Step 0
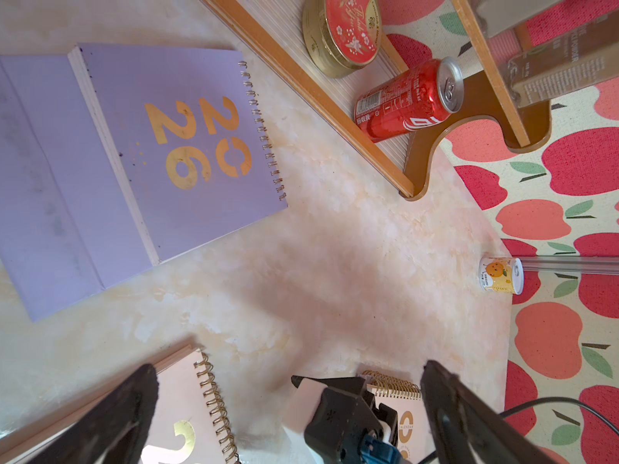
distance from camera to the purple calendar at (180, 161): 20 centimeters
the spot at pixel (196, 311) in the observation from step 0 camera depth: 22 centimeters
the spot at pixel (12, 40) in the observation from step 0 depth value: 15 centimeters
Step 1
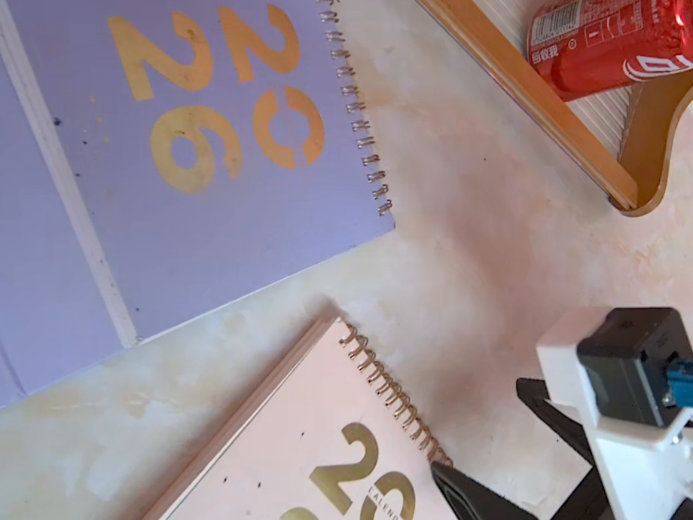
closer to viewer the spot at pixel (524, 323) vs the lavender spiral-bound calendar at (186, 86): the lavender spiral-bound calendar at (186, 86)
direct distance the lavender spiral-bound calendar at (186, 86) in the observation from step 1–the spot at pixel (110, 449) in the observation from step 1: 14 centimeters
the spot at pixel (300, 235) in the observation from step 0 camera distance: 30 centimeters
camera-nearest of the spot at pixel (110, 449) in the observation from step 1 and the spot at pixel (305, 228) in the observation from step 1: the spot at pixel (110, 449) in the observation from step 1
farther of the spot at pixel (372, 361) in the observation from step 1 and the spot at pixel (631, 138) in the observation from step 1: the spot at pixel (631, 138) in the observation from step 1
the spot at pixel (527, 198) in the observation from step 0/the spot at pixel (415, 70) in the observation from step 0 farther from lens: the spot at pixel (527, 198) in the observation from step 0
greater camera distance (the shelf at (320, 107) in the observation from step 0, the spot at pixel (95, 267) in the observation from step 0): the shelf at (320, 107) in the observation from step 0
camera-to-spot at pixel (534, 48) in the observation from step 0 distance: 30 centimeters
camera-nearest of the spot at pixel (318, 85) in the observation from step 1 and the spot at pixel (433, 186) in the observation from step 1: the spot at pixel (318, 85) in the observation from step 1
